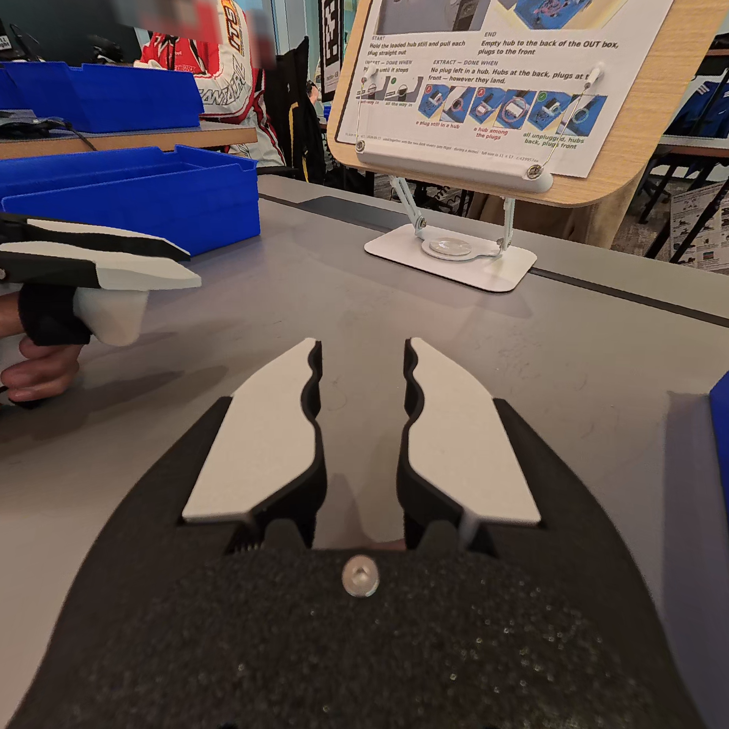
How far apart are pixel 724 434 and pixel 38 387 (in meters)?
0.475

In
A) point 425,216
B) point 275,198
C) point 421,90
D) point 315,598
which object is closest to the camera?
point 315,598

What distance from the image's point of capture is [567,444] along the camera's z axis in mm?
215

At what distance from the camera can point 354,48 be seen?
362 mm

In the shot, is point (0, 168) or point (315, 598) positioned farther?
point (0, 168)

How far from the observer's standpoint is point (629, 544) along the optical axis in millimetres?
167

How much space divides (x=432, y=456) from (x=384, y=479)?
0.127 metres

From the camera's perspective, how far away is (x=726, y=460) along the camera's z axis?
199mm

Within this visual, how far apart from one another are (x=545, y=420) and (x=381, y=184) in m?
4.058

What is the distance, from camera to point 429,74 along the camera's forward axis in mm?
322

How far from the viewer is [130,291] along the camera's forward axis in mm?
189

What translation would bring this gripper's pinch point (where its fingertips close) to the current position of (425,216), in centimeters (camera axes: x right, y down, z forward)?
(12.2, -28.2, 46.0)

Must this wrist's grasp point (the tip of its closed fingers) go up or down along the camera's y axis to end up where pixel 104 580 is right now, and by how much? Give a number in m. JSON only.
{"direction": "down", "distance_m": 0.046}

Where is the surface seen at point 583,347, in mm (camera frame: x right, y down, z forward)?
(215, -17, 300)

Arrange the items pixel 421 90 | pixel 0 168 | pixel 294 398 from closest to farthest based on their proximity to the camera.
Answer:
pixel 294 398
pixel 421 90
pixel 0 168

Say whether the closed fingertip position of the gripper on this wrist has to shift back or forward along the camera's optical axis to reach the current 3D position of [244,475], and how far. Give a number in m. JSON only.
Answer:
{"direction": "back", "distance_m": 0.074}

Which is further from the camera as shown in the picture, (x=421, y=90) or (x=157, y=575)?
(x=421, y=90)

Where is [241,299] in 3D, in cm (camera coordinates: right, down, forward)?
(-13.9, -7.3, 34.7)

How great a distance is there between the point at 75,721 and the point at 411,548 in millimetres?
151

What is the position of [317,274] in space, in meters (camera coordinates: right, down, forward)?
(-0.062, -0.118, 0.402)

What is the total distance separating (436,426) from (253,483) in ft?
0.156

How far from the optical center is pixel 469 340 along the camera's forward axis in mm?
303

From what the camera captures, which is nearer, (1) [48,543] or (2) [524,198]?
(1) [48,543]

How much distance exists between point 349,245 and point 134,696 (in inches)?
19.57

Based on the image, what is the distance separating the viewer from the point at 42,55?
96.24 inches

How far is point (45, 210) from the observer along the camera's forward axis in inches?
11.35

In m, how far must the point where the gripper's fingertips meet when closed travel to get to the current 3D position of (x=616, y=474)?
0.191
